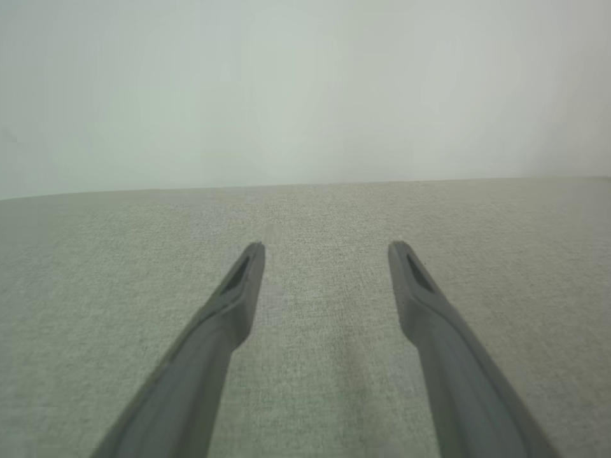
Q: the depth at the spot at column 333, row 243, in cm? No need to be exact. Say it as you would aloud.
A: twenty-three centimetres
Q: The spot at column 92, row 401 or the spot at column 416, row 113: which one is farther away from the camera?
A: the spot at column 416, row 113
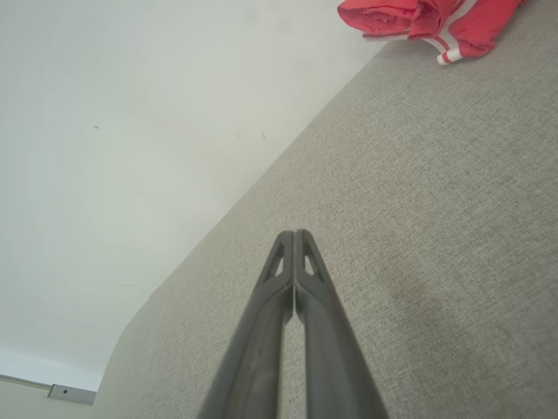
Q: the depth at the spot at column 30, row 132, in cm? No need to be exact. Say it as you would aloud.
A: fifty-eight centimetres
Q: The spot at column 494, row 327 or the spot at column 268, row 214: which one is farther away from the camera?
A: the spot at column 268, row 214
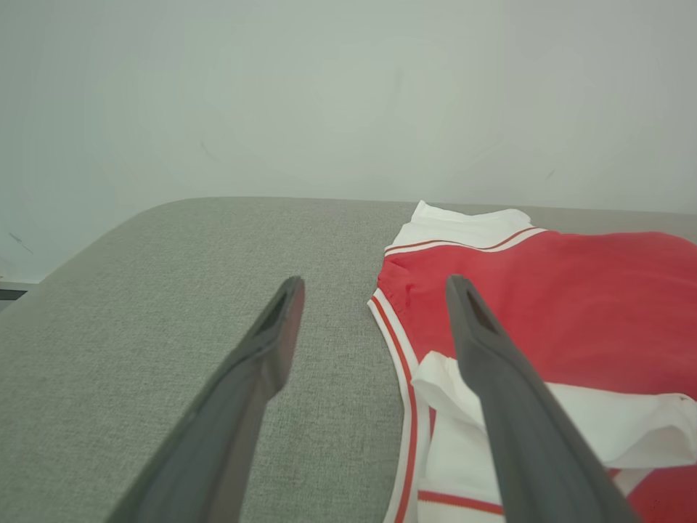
Q: the depth at the spot at column 506, row 269, in cm? No need to be exact. Say it as you would aloud.
A: twenty-nine centimetres
Q: The spot at column 7, row 192 or the spot at column 618, row 432: which one is farther away from the camera?
A: the spot at column 7, row 192
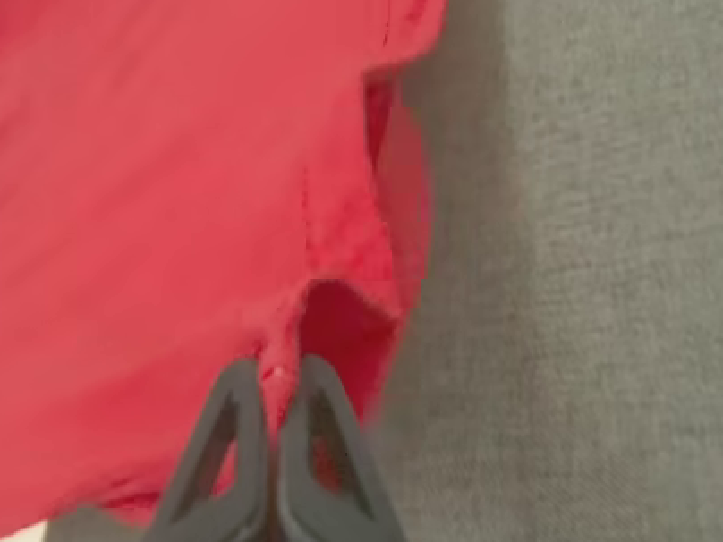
Q: the depth at the spot at column 623, row 138, in cm? No need to be exact. Say it as you would aloud.
A: seventeen centimetres
Q: The spot at column 179, row 326 or the spot at column 482, row 514: which one is farther away from the camera?
A: the spot at column 179, row 326
